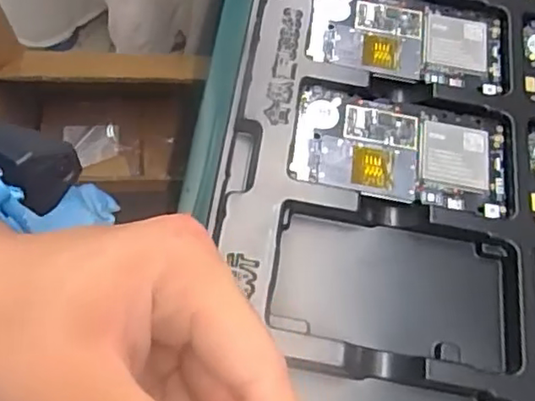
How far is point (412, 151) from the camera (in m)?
0.358
